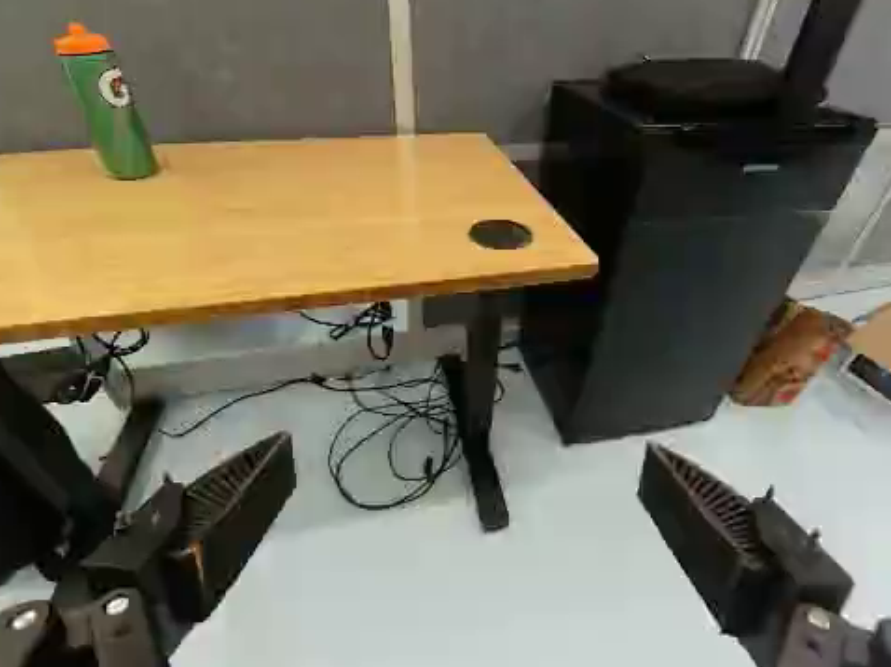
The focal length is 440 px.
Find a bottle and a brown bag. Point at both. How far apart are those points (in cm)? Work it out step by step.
Bottle: at (114, 114), depth ≈ 69.4 cm
Brown bag: at (780, 353), depth ≈ 121.9 cm
Offset across the image ≈ 147.4 cm
Depth offset = 121.9 − 69.4 = 52.5 cm
Distance = √(offset across the image² + depth offset²) = √(147.4² + 52.5²) = 156.5 cm
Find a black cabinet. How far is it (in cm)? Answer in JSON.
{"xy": [675, 239], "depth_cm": 83.0}
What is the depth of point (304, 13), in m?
0.847
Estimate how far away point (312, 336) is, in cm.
130.1
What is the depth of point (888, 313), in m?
1.322
